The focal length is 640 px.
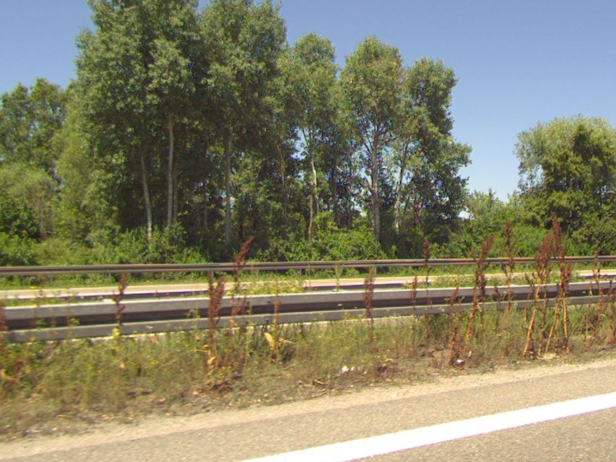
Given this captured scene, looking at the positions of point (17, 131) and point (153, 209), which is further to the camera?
point (17, 131)

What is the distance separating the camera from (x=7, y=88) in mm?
61552

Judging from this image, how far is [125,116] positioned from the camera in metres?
30.8

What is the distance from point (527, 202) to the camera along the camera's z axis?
43.6 meters

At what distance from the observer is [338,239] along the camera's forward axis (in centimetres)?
3246

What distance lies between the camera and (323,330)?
6.55 m

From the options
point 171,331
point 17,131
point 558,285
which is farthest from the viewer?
point 17,131

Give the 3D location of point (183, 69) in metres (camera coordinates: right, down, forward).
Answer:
(-5.05, -6.36, 26.56)

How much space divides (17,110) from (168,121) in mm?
40204

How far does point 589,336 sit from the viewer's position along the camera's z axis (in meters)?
8.43

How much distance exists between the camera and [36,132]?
60.9m

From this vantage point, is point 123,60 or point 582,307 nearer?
point 582,307

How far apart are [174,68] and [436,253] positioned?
1729 centimetres

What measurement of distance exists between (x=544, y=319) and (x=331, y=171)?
33966 mm

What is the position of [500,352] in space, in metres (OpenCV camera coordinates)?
(2.23, 1.35, 7.22)

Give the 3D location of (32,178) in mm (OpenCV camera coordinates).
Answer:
(-22046, -4080, 53536)

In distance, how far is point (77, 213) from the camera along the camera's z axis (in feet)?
144

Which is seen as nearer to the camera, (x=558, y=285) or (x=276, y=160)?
(x=558, y=285)

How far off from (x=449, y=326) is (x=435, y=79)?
95.2 ft

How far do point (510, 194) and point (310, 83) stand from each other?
2005 centimetres

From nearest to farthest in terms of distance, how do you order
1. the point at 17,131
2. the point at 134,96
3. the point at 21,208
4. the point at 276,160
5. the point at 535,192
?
the point at 134,96 < the point at 276,160 < the point at 535,192 < the point at 21,208 < the point at 17,131

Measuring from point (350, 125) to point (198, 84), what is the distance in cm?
1100

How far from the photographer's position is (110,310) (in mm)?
6049
